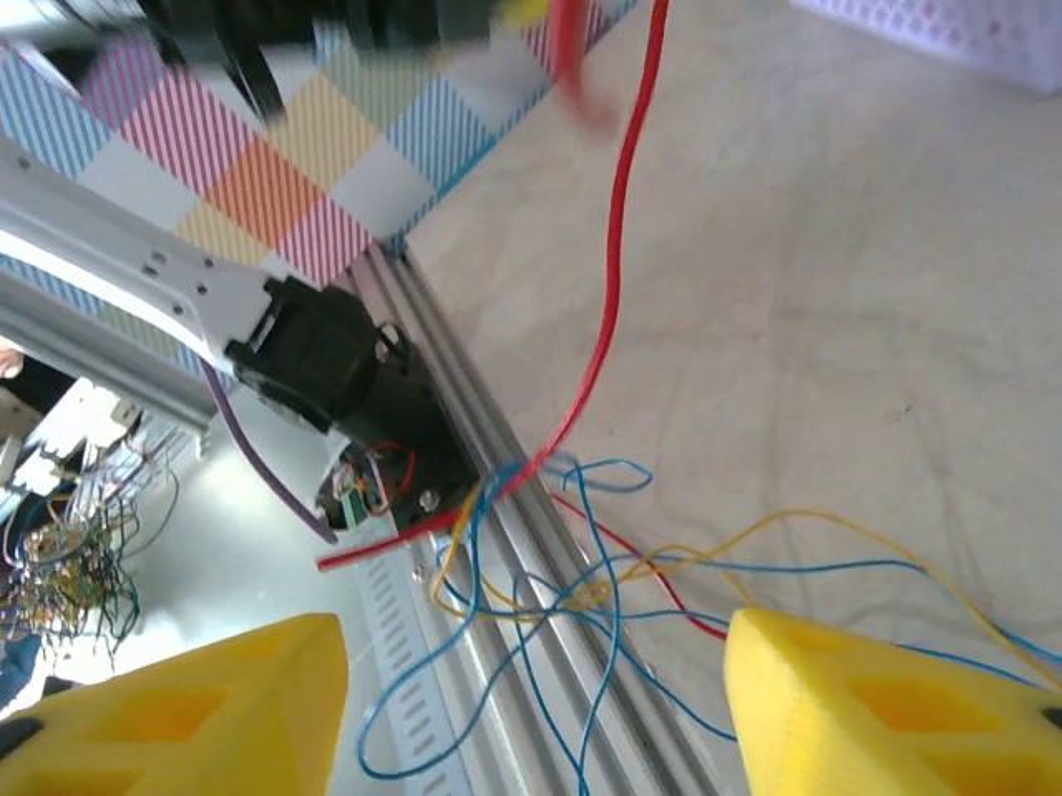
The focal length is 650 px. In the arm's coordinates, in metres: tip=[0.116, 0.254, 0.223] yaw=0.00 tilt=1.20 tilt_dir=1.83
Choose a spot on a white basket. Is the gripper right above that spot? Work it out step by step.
White basket: pixel (1008, 40)
Where the gripper would land: below the picture
Error right in the picture ≈ 0.171 m
Error up in the picture ≈ 0.306 m
Picture right, in the arm's axes = (cos(yaw), sin(yaw)) = (cos(0.00), sin(0.00)) = (1.000, 0.000)
Picture up, in the arm's axes = (-sin(yaw), cos(yaw)) = (0.000, 1.000)
Move = error right × picture right + error up × picture up = 0.171 × (1.000, 0.000) + 0.306 × (0.000, 1.000) = (0.171, 0.306) m
Target = tip + move = (0.116, 0.254) + (0.171, 0.306) = (0.287, 0.560) m
Length of the move = √(0.171² + 0.306²) = 0.351 m
Lined up (within 0.02 m)? 0.351 ≥ 0.02, so no
